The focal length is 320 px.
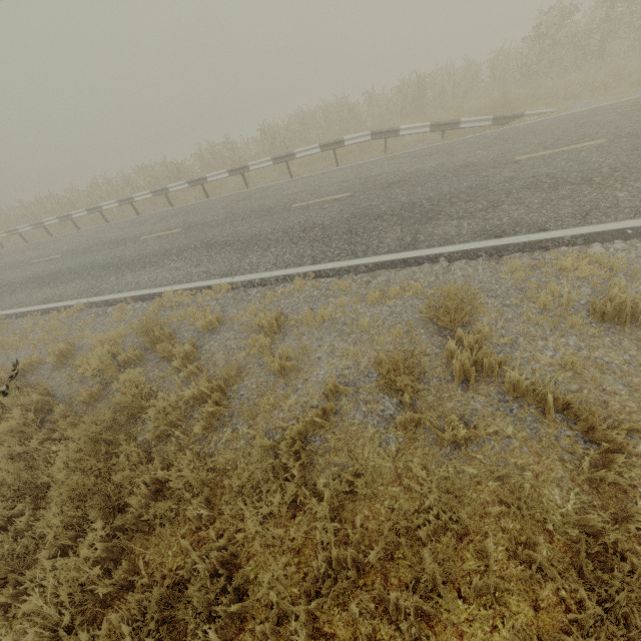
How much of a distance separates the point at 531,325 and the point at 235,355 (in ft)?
14.0

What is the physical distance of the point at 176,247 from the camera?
9.52 meters

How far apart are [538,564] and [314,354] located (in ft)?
10.5

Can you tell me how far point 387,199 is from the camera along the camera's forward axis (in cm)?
793

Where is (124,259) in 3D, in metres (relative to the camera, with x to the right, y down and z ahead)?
(-6.12, -1.90, 10.02)

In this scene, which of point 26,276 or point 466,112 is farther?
point 466,112

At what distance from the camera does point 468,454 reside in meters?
3.15

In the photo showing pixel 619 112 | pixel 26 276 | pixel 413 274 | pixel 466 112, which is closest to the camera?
pixel 413 274

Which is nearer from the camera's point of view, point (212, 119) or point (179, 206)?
point (179, 206)

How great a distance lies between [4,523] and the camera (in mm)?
3994

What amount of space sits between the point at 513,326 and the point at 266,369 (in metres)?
3.39

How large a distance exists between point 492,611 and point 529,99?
1563 cm

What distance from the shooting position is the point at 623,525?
7.94ft

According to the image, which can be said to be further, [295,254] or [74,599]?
[295,254]

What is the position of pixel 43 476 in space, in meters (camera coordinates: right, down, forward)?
(-3.37, 1.90, 3.90)

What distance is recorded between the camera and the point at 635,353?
11.3 ft

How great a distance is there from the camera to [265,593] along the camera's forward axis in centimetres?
282

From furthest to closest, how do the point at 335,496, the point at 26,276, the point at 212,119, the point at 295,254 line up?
the point at 212,119, the point at 26,276, the point at 295,254, the point at 335,496

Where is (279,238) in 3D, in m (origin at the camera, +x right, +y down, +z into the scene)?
(-1.01, -2.03, 7.96)

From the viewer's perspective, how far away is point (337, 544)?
2.99 m

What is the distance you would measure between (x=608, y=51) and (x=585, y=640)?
69.2ft

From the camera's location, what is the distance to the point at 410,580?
8.21 ft
